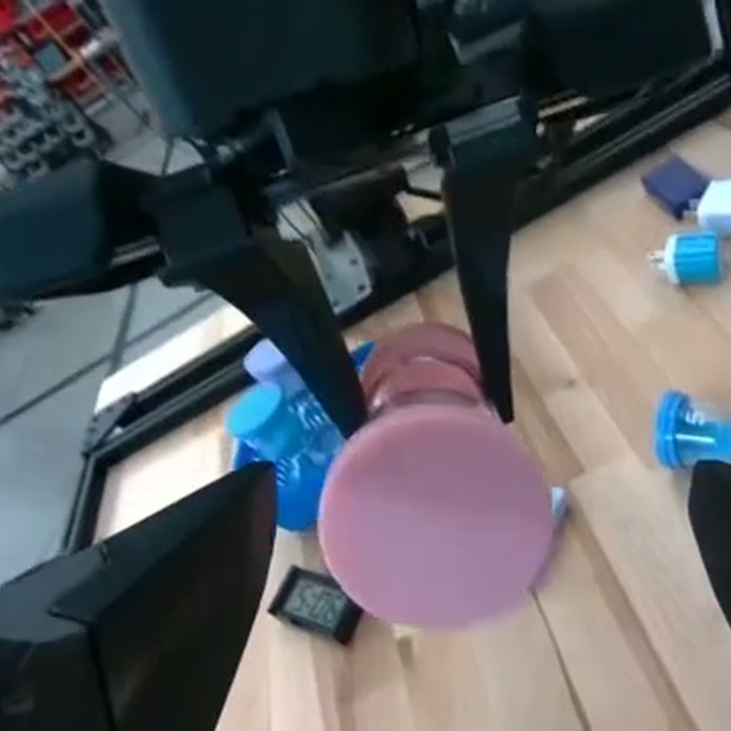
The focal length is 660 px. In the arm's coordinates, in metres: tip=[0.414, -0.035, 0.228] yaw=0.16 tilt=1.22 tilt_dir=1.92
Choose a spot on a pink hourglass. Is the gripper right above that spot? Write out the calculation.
Pink hourglass: at (433, 516)
Where the gripper would land: (508, 512)
Offset right in the picture ≈ -0.013 m
Offset up in the picture ≈ 0.001 m
Picture right, in the arm's axes = (cos(yaw), sin(yaw)) = (cos(0.16), sin(0.16)) = (0.987, 0.159)
Picture up, in the arm's axes = (-sin(yaw), cos(yaw)) = (-0.159, 0.987)
Move = offset right · picture right + offset up · picture up = -0.013 · (0.987, 0.159) + 0.001 · (-0.159, 0.987) = (-0.013, -0.001) m
Target = tip + move = (0.414, -0.035) + (-0.013, -0.001) = (0.401, -0.036) m
Distance to move = √((-0.013)² + (-0.001)²) = 0.013 m
Lined up (within 0.02 m)? 0.013 < 0.02, so yes
